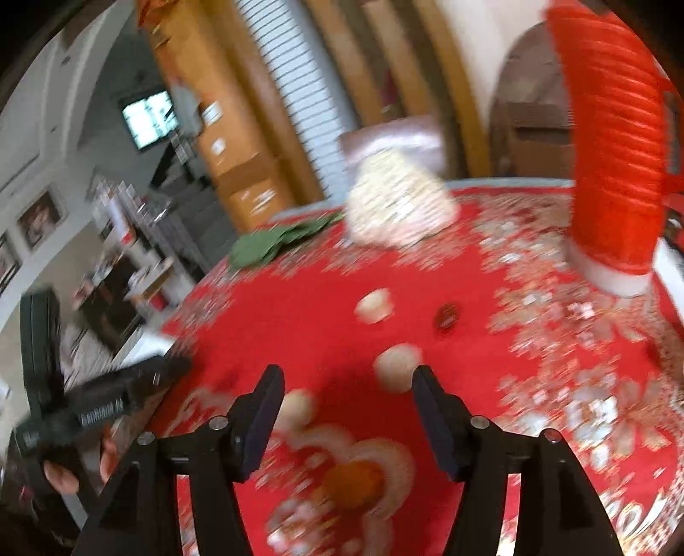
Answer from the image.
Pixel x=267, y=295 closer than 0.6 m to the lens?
Yes
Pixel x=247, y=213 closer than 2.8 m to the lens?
Yes
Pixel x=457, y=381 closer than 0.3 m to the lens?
Yes
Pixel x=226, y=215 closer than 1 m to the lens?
No
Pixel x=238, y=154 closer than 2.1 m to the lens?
Yes
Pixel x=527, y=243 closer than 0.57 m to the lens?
Yes
